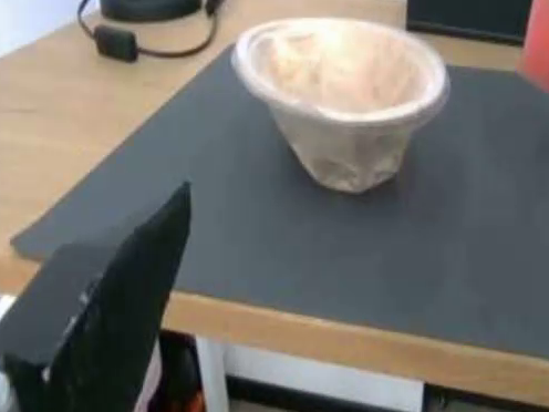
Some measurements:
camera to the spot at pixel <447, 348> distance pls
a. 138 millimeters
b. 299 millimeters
b. 299 millimeters
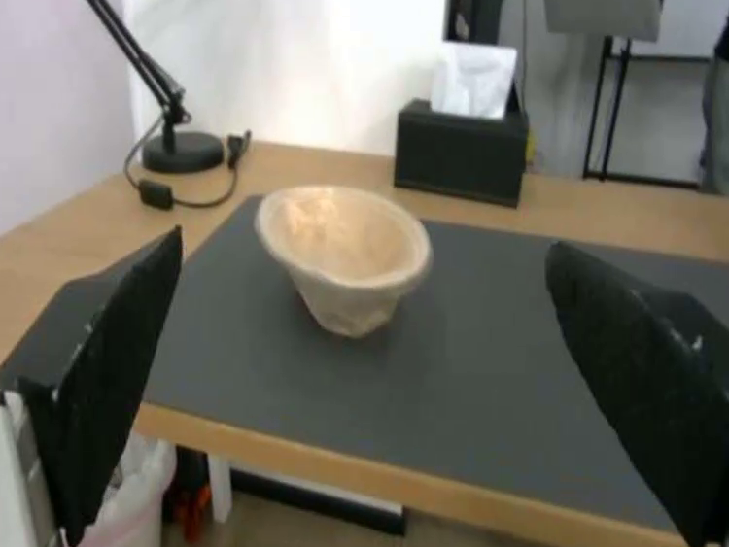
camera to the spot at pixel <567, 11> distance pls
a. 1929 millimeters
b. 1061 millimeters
a. 1929 millimeters
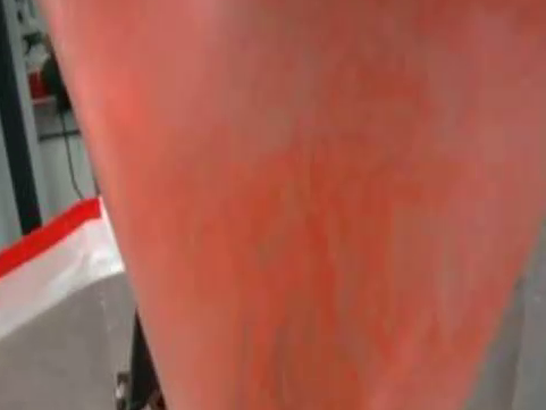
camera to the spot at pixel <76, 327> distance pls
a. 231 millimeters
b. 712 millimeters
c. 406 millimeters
a. 231 millimeters
